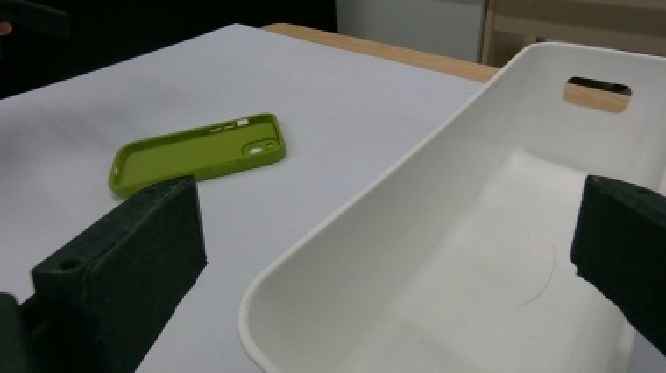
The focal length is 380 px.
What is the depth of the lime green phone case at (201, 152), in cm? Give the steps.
Physical span ~ 15.2 cm
Opposite edges: (110, 173), (281, 135)
Apparent span = sqrt((281 - 110)**2 + (173 - 135)**2) = 175 px
Distance = focal length * physical span / apparent span = 380 * 15.2 / 175 = 33.0 cm
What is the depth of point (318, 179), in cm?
31.6
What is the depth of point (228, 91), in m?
0.472
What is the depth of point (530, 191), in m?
0.280
